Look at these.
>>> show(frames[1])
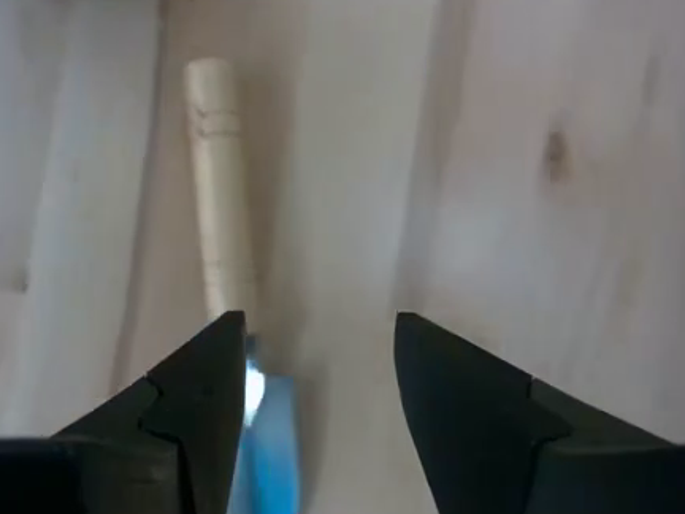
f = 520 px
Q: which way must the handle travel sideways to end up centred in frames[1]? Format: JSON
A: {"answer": "right"}
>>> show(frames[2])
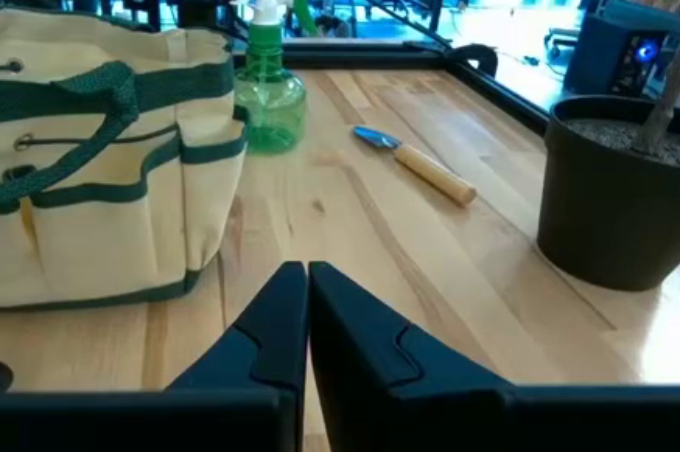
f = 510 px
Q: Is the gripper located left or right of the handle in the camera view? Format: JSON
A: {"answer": "left"}
